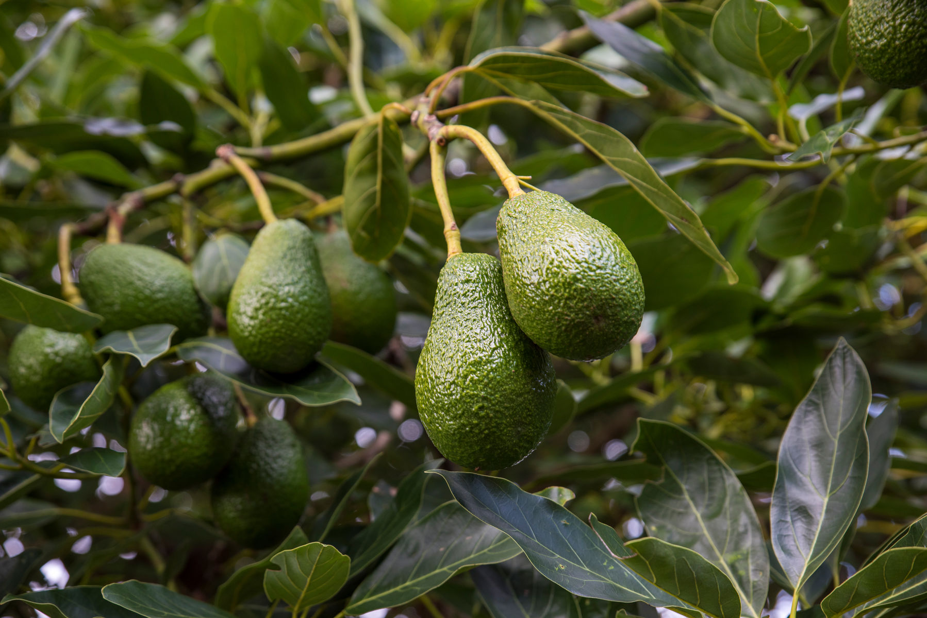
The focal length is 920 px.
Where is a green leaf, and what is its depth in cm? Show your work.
Location: (821, 466)
Endpoints: (793, 586), (848, 345)
Size in the image = √((848 - 793)² + (586 - 345)²) = 247 px
Real size ≈ 13.2 cm
Distance from the camera = focal length · real size / size in the image = 920 · 13.2 / 247 = 49.2 cm
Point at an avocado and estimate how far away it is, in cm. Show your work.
Location: (482, 372)
Endpoints: (462, 253), (497, 468)
Size in the image = √((497 - 462)² + (468 - 253)²) = 218 px
Real size ≈ 9.7 cm
Distance from the camera = focal length · real size / size in the image = 920 · 9.7 / 218 = 40.9 cm
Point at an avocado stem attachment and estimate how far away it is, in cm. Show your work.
Location: (444, 196)
Endpoints: (433, 140), (454, 255)
Size in the image = √((454 - 433)² + (255 - 140)²) = 117 px
Real size ≈ 5.7 cm
Distance from the camera = focal length · real size / size in the image = 920 · 5.7 / 117 = 44.8 cm
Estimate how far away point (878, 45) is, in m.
0.47
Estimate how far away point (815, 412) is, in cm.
50.9
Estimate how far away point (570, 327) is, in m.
0.39
